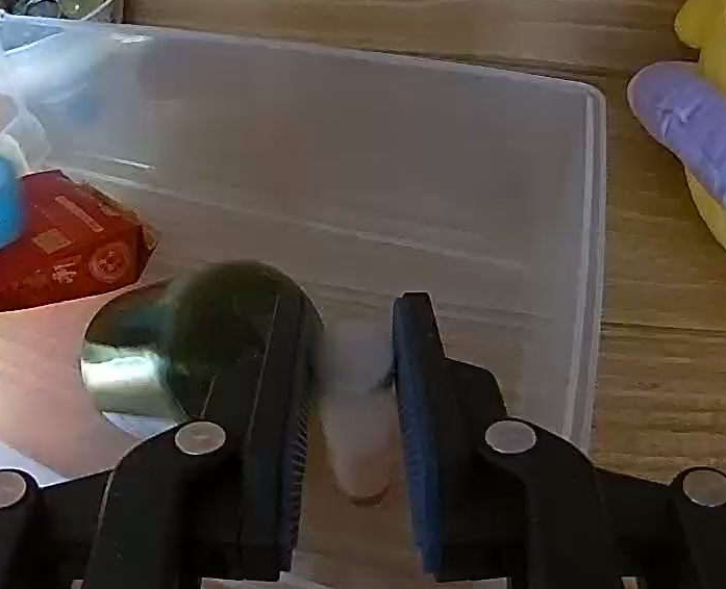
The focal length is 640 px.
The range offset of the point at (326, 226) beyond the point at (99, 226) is 0.040m.
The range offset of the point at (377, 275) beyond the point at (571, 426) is 0.117m.
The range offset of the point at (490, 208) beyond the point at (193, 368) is 0.106m.
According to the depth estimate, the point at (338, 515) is 0.186m from the camera.
